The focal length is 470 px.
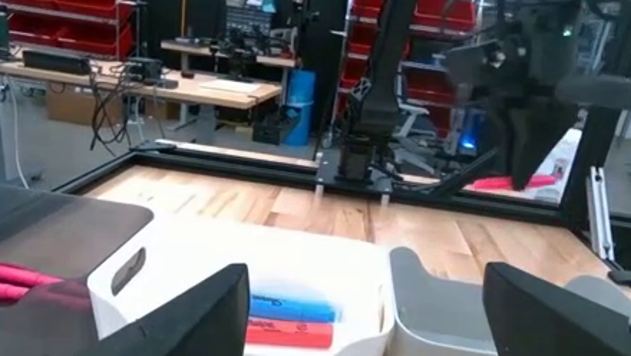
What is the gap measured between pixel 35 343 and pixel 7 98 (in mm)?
2775

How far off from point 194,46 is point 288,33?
2.258 ft

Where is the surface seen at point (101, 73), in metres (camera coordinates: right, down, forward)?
(-0.912, -0.441, 2.028)

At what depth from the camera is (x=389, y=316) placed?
29.1 cm

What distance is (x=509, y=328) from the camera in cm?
9.2

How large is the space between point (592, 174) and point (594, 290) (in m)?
0.417

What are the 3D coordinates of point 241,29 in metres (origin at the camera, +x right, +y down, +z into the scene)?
(-0.538, -1.083, 3.489)

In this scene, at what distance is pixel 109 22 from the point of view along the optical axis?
3.502m

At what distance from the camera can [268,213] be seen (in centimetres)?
67.8

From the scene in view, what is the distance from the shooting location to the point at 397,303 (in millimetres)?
401

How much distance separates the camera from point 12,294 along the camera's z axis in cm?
37.9

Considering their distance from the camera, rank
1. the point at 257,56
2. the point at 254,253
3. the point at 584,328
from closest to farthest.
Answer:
the point at 584,328
the point at 254,253
the point at 257,56

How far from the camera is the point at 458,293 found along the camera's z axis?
1.316 feet

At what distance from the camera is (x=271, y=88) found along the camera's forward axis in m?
2.204

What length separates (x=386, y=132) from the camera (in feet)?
2.387

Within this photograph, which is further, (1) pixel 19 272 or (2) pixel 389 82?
(2) pixel 389 82

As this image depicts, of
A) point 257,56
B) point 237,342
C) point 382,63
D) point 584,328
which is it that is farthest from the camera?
point 257,56

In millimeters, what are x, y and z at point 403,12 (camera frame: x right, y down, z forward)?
(121, -226, 645)

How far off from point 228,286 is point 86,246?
41.5 cm

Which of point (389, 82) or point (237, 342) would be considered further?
point (389, 82)

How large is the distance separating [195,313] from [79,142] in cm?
362.9

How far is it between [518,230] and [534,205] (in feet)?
0.342

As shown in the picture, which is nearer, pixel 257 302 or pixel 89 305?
pixel 89 305
